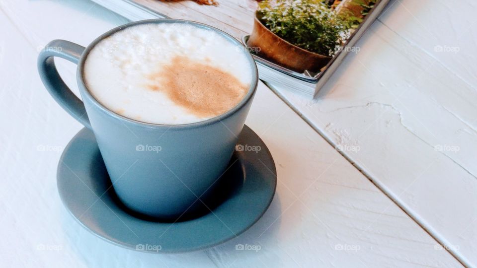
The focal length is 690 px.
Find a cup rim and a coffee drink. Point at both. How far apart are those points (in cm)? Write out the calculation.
Cup rim: pixel (159, 125), depth ≈ 35.8 cm
Coffee drink: pixel (168, 74), depth ≈ 39.4 cm
Difference in the image plane ≈ 3.0 cm
Depth difference = 39.4 - 35.8 = 3.6 cm
Distance = √(difference in the image plane² + depth difference²) = √(3.0² + 3.6²) = 4.7 cm
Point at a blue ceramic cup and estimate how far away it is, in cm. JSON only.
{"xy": [151, 147], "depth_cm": 37.2}
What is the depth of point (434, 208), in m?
0.477
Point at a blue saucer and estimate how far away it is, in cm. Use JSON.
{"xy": [187, 230], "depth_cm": 39.4}
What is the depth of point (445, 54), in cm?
59.3
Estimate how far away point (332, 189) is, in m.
0.472
